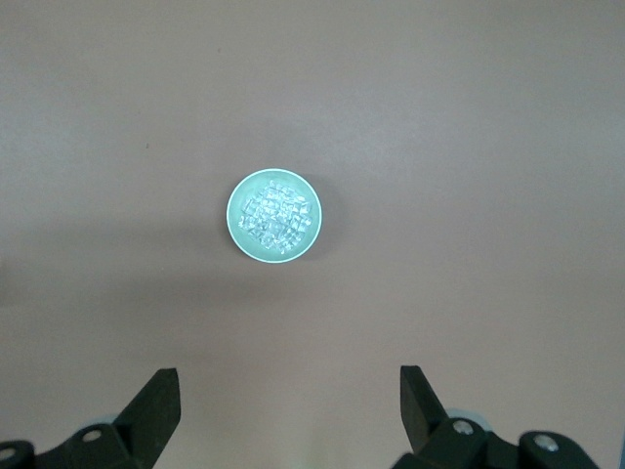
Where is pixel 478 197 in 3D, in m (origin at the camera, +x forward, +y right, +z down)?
(0.603, 0.262, -0.061)

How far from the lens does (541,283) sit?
631 mm

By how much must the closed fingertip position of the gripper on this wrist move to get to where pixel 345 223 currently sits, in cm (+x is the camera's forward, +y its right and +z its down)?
(43.4, 5.9, -8.0)

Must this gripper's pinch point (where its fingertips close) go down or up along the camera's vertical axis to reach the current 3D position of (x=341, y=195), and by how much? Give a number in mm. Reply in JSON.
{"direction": "up", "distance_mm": 122}

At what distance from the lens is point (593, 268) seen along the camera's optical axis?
24.85 inches

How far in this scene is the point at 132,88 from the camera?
551 millimetres

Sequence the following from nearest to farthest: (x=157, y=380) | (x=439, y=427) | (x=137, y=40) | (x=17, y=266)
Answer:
(x=439, y=427), (x=157, y=380), (x=137, y=40), (x=17, y=266)

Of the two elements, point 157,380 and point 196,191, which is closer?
point 157,380

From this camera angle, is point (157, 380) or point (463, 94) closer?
point (157, 380)

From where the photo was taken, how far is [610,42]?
0.576 meters

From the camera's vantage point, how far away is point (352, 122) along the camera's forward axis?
0.576 meters

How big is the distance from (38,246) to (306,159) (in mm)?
435

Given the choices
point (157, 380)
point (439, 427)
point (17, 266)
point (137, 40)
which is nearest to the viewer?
point (439, 427)

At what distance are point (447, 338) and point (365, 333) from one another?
0.141 m

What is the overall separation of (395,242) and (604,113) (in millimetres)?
388

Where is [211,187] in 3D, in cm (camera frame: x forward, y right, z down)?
(57.9, -15.8, -7.5)

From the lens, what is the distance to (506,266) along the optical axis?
2.043ft

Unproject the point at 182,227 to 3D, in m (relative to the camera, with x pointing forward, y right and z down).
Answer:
(0.586, -0.206, -0.014)

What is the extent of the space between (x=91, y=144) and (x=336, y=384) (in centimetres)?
54.3

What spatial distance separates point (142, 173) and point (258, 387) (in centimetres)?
39.1

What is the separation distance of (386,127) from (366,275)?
233 mm

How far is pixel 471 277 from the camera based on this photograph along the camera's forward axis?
623mm

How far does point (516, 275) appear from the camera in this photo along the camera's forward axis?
0.626m

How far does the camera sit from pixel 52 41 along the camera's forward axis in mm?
536

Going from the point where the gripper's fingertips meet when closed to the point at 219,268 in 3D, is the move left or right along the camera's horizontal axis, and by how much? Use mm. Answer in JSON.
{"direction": "left", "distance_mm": 140}

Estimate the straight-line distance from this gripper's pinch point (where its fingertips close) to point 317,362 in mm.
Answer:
491

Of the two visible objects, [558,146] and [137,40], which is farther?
[558,146]
